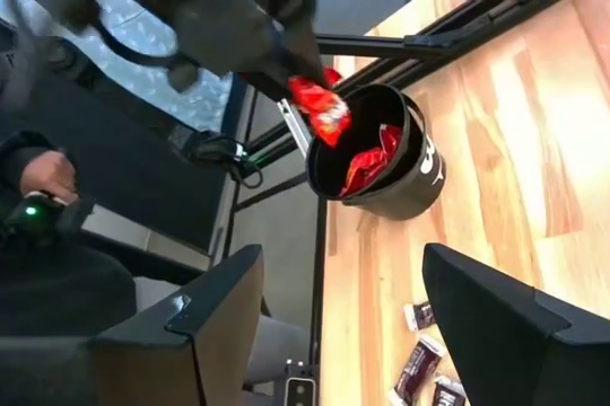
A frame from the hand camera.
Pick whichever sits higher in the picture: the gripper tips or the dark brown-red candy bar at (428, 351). the gripper tips
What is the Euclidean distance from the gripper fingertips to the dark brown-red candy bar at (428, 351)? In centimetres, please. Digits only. 31.1
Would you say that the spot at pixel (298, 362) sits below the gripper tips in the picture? yes
